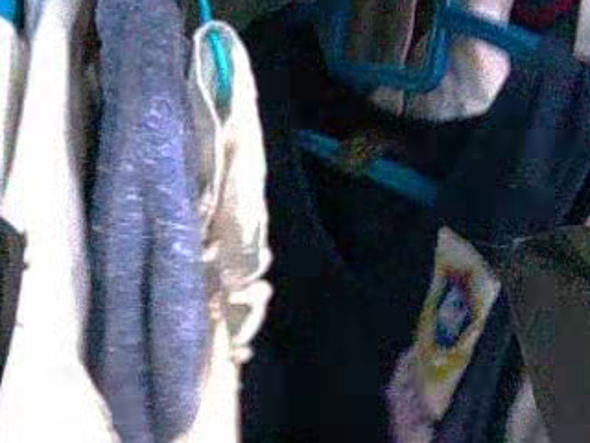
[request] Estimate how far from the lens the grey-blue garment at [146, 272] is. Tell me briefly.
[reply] 18.6 cm or so.
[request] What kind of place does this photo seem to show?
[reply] Clothes hanging close together, as in a closet or on a rack.
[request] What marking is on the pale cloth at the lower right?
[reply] A multicolored, ring-like design with yellow and blue.
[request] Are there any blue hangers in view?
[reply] Yes, there are.
